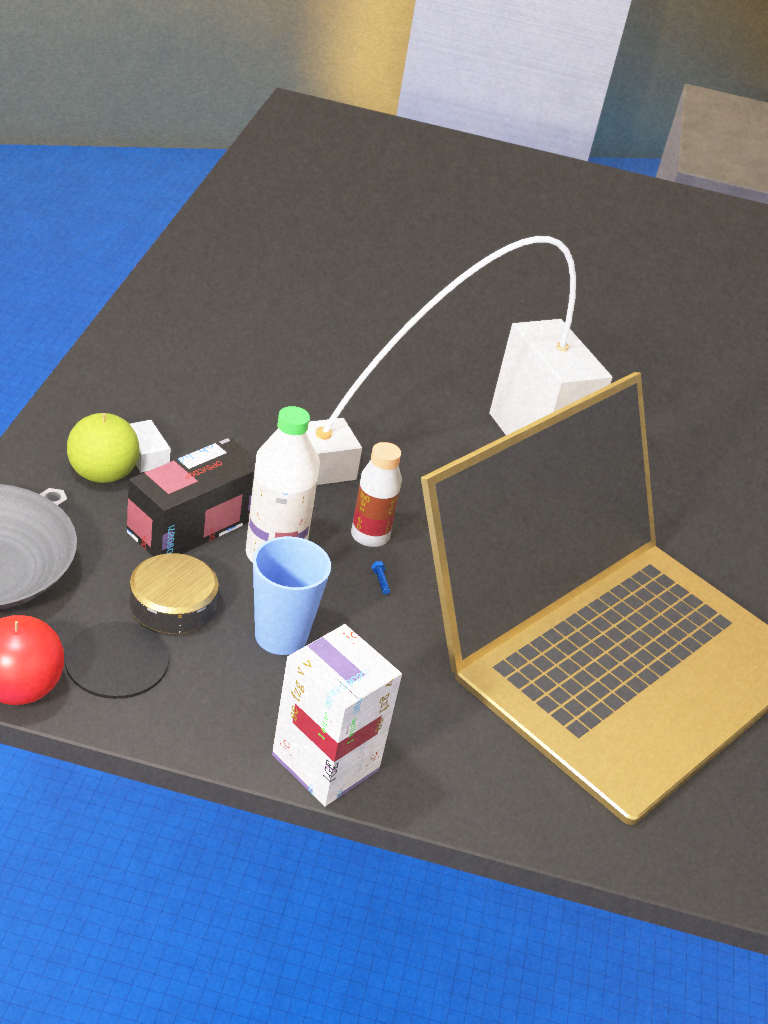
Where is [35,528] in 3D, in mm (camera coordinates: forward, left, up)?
(1302, 353, -17)

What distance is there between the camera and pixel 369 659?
1.08 m

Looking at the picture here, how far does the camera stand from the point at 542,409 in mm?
1493

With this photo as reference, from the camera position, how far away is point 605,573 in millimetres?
1387

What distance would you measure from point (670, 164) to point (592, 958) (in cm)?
199.8

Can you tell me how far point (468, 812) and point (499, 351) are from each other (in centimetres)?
77.4

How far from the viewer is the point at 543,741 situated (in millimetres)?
1194

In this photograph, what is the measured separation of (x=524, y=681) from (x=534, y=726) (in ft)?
0.18

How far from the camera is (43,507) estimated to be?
130.3cm

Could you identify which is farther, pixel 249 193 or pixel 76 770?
pixel 76 770

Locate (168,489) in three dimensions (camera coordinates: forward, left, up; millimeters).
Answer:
(1292, 217, 23)

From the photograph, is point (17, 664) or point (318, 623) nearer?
point (17, 664)

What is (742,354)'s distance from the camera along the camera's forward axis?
1.83 m

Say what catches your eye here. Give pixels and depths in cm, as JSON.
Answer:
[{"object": "bolt", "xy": [379, 571], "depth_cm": 134.2}, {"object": "can", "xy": [173, 593], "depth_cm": 123.4}]

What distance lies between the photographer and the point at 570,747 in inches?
46.98

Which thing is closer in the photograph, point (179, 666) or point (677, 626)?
point (179, 666)

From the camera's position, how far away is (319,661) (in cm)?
106.6

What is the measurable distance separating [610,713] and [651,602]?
178mm
